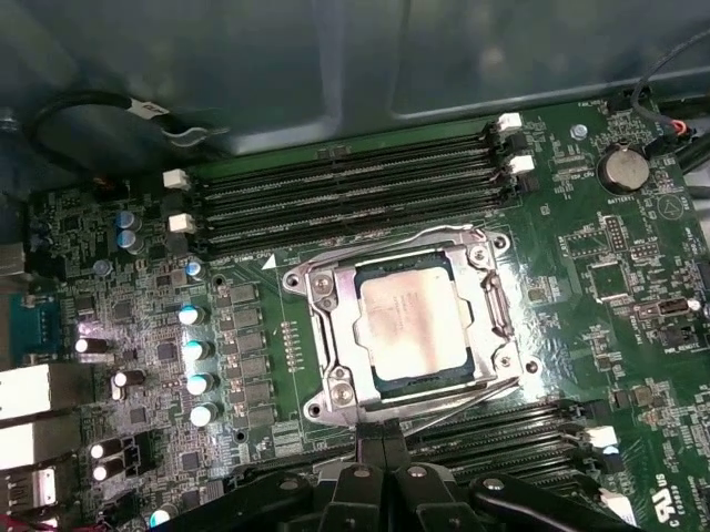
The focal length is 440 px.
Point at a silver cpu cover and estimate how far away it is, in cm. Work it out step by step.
Position in the image: (395, 326)
Opposite edges: (317, 339), (507, 308)
Apparent size = √((507 − 317)² + (339 − 308)²) = 193 px
Actual size ≈ 8.2 cm
Depth = focal length × actual size / apparent size = 440 × 8.2 / 193 = 18.7 cm
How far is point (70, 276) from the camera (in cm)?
19.3
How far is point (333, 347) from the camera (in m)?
0.18
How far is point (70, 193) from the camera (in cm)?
20.1
